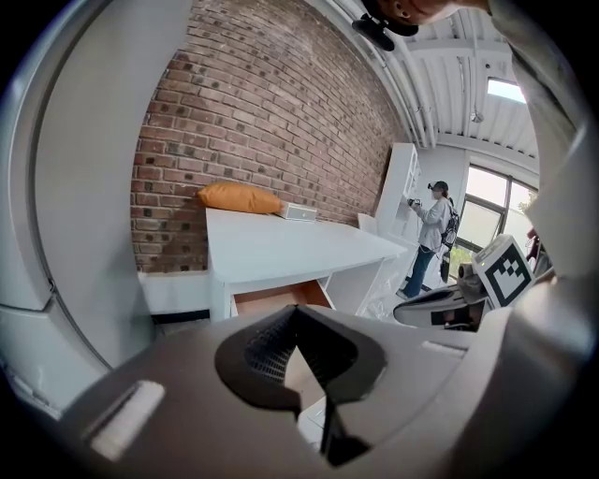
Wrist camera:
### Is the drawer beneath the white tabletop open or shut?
Open

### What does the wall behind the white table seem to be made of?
Reddish-brown bricks

### What's the range from the camera to the drawer at 276,299? Tell me briefly.
I'd say 46 cm.

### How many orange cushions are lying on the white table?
There is one orange cushion on the table.

